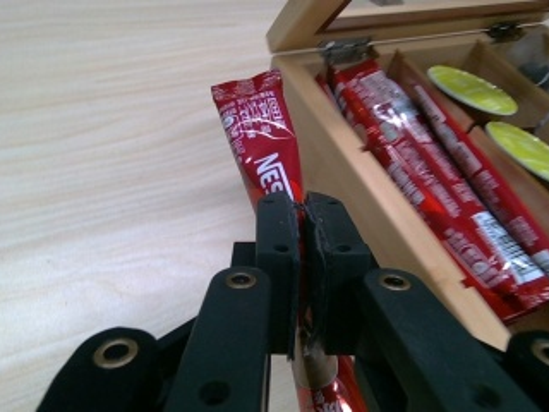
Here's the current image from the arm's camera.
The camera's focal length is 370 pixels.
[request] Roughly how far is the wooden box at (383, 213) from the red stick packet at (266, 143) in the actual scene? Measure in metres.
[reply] About 0.065 m.
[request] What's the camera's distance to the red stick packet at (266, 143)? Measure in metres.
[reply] It's about 0.110 m away.
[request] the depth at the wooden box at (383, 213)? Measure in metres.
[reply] Estimated at 0.151 m.
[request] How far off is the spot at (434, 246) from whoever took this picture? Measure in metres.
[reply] Roughly 0.142 m.
